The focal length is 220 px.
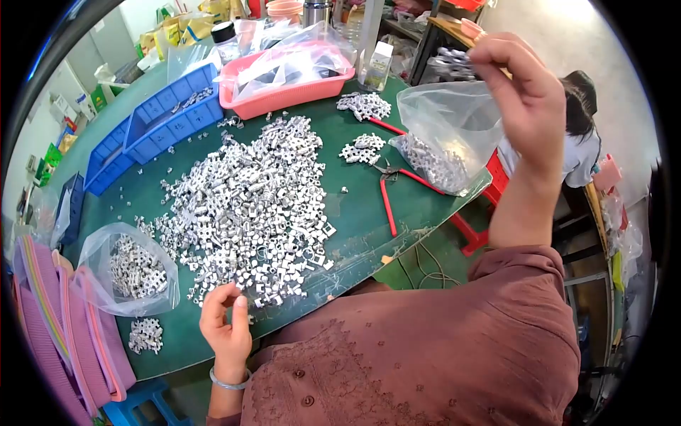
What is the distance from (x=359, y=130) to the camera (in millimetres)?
444

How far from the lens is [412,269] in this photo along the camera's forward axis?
1049 mm

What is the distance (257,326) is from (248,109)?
449mm

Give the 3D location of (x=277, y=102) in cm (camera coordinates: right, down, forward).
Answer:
(-12.4, -24.9, 43.5)

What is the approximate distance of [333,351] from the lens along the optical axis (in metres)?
0.204

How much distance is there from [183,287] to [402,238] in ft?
1.324

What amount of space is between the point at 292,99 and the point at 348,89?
165 mm

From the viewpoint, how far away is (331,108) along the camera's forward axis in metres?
0.461

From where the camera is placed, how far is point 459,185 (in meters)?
0.353

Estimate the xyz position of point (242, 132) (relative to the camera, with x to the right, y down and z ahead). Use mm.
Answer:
(-201, -179, 431)

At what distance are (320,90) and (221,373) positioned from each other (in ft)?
1.828

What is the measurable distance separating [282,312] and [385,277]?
840 millimetres

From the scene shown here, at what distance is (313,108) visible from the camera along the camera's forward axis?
1.498 feet

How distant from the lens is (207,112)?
0.405m

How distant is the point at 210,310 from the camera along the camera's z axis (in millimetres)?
217

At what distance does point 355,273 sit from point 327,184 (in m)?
0.165

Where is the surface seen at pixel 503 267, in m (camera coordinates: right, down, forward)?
(0.206, 0.066, 0.197)

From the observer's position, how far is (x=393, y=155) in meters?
0.425
